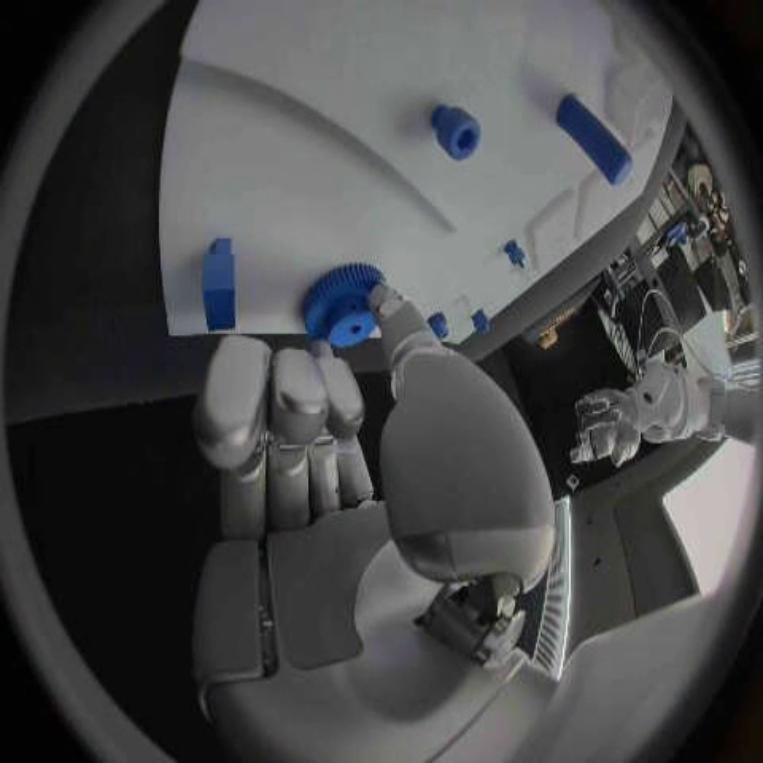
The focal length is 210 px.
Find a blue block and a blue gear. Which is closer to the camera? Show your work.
Blue block: at (221, 285), depth ≈ 6.3 cm
Blue gear: at (340, 304), depth ≈ 12.0 cm
Comparison: 6.3 < 12.0
Answer: blue block
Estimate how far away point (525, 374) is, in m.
2.47
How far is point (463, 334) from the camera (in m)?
0.33
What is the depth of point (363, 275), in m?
0.12
